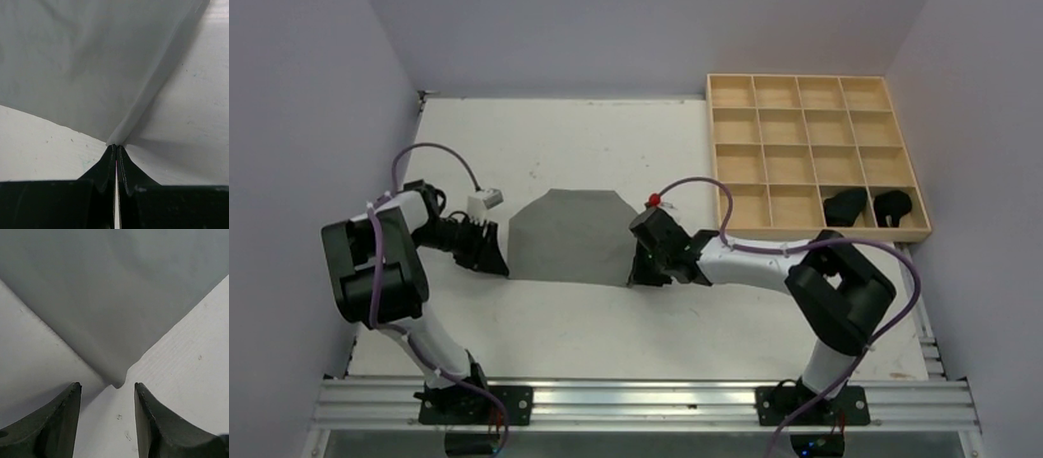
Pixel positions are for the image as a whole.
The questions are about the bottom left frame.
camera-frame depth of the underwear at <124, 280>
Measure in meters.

0.151 m

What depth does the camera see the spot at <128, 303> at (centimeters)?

15.7 cm

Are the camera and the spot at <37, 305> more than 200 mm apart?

No

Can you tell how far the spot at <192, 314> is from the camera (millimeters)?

191 mm

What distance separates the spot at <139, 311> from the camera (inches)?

6.4 in

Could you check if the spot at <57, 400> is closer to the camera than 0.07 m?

No

